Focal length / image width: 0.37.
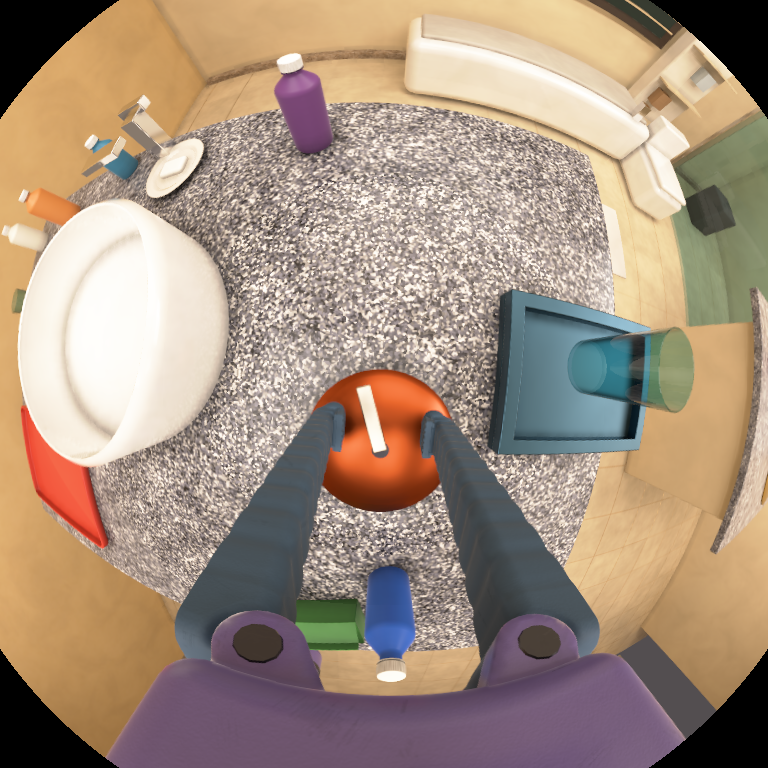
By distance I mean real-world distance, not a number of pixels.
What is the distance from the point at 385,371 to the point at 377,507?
0.167 metres

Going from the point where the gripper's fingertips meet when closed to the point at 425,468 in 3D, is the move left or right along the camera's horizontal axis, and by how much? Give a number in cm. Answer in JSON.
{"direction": "right", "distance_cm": 5.0}

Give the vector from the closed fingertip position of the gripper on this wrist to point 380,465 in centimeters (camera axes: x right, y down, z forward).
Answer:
(-0.3, 4.4, 1.2)

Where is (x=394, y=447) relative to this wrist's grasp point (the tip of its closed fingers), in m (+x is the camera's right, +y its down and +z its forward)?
(0.013, 0.022, 0.010)

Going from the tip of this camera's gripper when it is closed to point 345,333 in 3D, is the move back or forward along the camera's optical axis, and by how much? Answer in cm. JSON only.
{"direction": "forward", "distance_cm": 3.9}

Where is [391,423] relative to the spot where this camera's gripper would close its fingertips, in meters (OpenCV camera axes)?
(0.009, -0.005, 0.009)

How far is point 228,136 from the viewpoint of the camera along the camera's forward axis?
1.013ft

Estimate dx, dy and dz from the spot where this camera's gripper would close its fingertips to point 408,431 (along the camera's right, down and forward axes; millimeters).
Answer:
(28, 4, 11)

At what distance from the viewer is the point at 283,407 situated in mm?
344

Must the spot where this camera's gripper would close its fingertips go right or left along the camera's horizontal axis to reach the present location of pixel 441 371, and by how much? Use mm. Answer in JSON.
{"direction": "right", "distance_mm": 72}

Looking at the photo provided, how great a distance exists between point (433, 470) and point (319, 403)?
0.156 meters

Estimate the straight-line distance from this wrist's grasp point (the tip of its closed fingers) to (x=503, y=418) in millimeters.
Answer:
142

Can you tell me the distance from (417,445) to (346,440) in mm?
80

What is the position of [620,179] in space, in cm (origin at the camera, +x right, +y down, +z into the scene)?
(172.8, -149.4, 112.9)

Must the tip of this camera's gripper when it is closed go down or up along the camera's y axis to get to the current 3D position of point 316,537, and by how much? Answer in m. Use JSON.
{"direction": "down", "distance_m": 0.173}

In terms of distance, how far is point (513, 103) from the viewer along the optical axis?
38.51 inches

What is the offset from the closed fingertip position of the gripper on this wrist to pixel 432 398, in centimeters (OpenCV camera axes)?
(5.6, -3.2, 1.7)

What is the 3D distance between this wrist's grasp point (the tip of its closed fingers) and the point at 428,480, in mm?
89

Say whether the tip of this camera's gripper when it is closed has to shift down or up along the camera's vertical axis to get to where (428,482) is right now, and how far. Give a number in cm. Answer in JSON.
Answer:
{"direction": "down", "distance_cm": 7.0}

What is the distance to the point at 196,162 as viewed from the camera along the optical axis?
301mm
